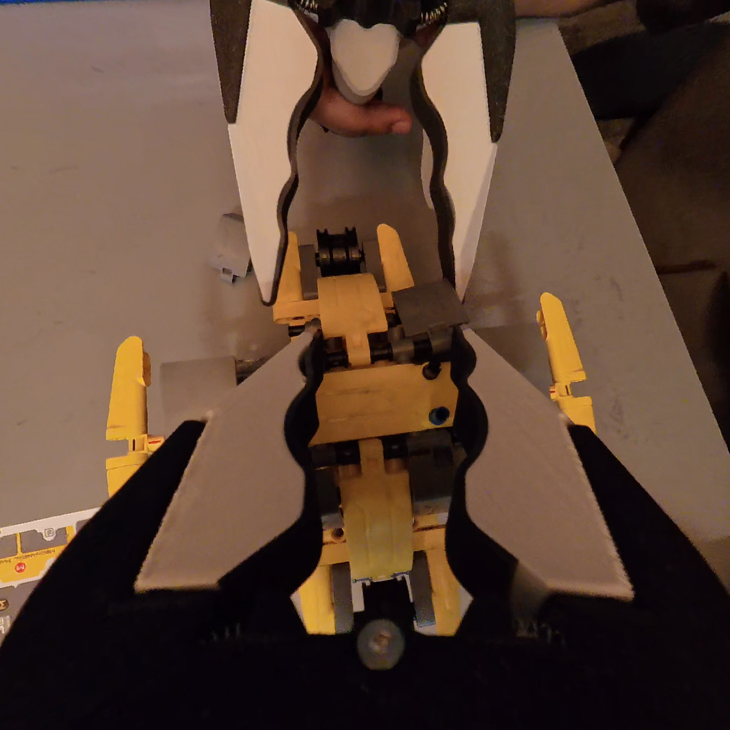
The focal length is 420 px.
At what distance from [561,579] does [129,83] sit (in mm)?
391

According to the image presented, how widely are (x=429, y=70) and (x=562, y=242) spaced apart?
0.185 meters

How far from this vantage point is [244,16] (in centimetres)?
15.0

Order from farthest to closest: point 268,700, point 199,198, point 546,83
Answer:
1. point 546,83
2. point 199,198
3. point 268,700

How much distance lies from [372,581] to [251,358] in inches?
6.23

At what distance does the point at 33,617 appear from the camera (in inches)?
2.35

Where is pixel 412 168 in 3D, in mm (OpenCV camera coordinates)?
(36, -141, 305)

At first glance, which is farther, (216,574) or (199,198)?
(199,198)

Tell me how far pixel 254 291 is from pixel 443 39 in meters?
0.176

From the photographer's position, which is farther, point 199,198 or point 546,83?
point 546,83

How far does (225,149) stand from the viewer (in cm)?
30.3

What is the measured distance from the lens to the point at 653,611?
0.056 meters

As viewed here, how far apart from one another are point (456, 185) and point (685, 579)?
149mm

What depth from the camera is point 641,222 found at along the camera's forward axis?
1.035 feet

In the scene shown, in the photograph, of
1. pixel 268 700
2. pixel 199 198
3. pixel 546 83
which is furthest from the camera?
pixel 546 83

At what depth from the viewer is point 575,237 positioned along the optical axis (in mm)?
298

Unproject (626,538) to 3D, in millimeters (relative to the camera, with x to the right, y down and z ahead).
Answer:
(44, 29, 66)

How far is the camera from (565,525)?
0.225 ft

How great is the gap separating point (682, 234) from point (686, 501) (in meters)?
0.186

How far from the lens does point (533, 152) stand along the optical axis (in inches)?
12.26

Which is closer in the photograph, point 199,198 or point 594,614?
point 594,614

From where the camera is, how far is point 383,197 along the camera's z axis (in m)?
0.299

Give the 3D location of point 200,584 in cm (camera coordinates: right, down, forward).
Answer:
(-2.5, 3.3, 6.3)
